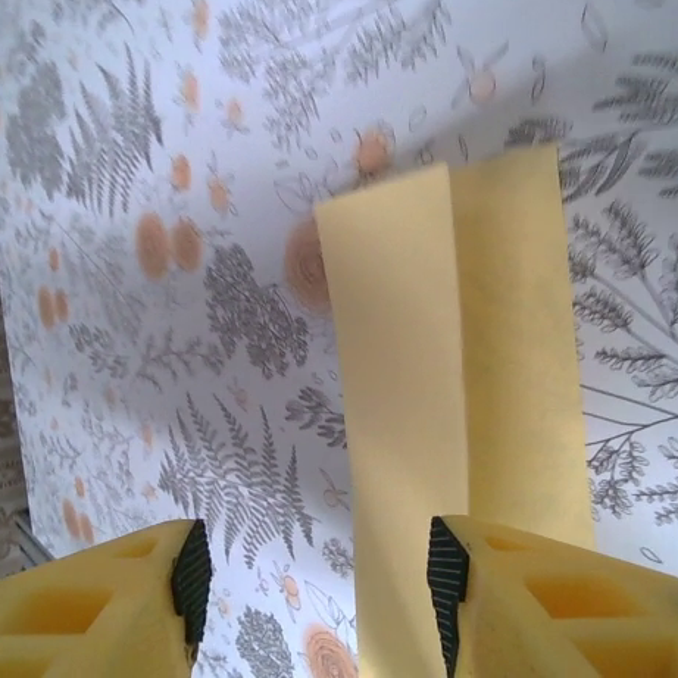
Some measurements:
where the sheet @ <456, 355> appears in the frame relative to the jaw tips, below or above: above
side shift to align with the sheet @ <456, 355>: right: 46 mm
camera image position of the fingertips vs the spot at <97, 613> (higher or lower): higher
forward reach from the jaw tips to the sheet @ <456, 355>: 93 mm
